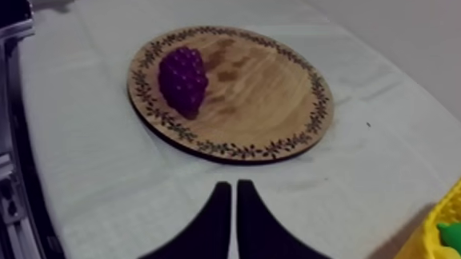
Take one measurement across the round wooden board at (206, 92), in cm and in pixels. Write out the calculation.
Actual size ≈ 29.0 cm
Edge pixels: (128, 87), (331, 100)
Size in the image = √((331 - 128)² + (100 - 87)²) = 203 px
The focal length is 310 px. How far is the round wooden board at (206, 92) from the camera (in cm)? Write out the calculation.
Depth = focal length × actual size / size in the image = 310 × 29.0 / 203 = 44.3 cm
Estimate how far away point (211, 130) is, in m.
0.37
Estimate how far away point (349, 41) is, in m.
0.65
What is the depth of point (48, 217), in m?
0.26
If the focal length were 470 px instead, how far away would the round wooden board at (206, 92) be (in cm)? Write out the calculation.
Depth = focal length × actual size / size in the image = 470 × 29.0 / 203 = 67.1 cm
